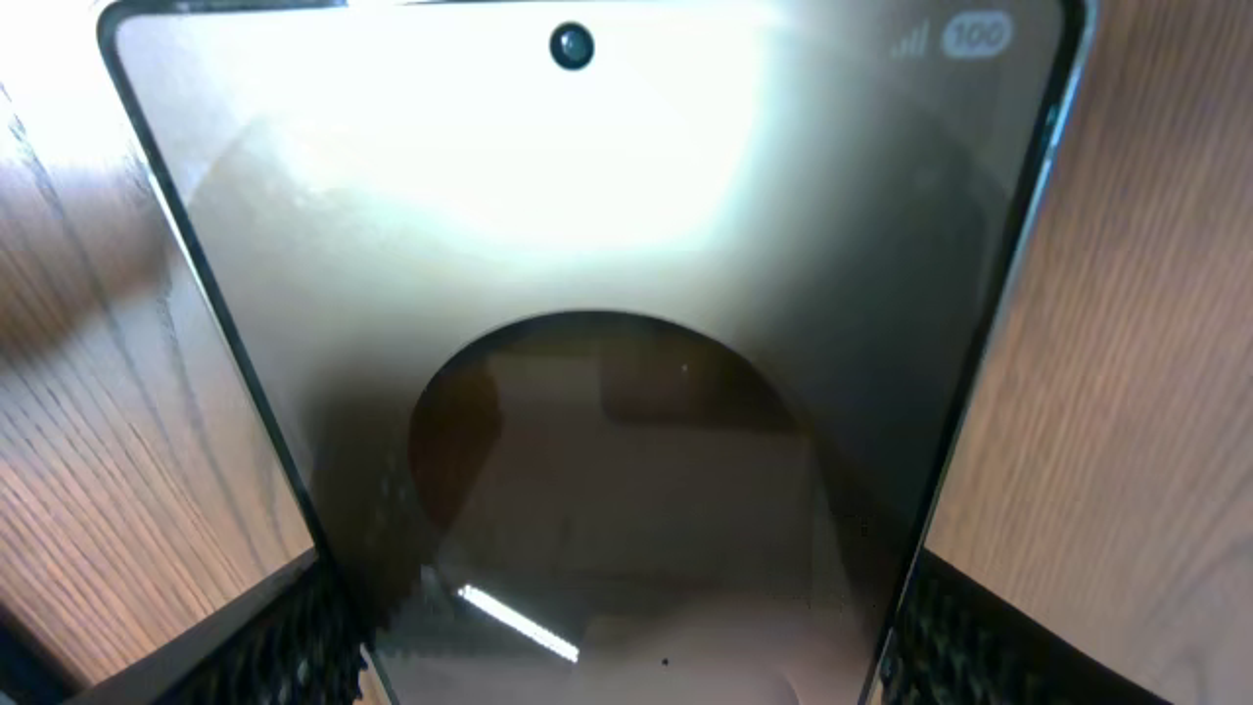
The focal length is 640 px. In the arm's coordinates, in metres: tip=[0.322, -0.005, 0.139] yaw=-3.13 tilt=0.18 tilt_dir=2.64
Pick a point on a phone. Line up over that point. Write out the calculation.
Phone: at (602, 237)
Going straight down, the gripper lands at: (626, 578)
Offset right in the image ≈ -0.002 m
Offset up in the image ≈ 0.055 m
Image right, in the arm's axes = (cos(yaw), sin(yaw)) = (cos(-3.13), sin(-3.13)) = (-1.000, -0.012)
Image up, in the arm's axes = (-sin(yaw), cos(yaw)) = (0.012, -1.000)
Move = offset right * image right + offset up * image up = -0.002 * (-1.000, -0.012) + 0.055 * (0.012, -1.000) = (0.003, -0.055) m
Target = tip + move = (0.322, -0.005) + (0.003, -0.055) = (0.325, -0.060) m
Distance to move = sqrt(0.003^2 + (-0.055)^2) = 0.055 m
Lined up already (within 0.02 m)? 0.055 >= 0.02, so no
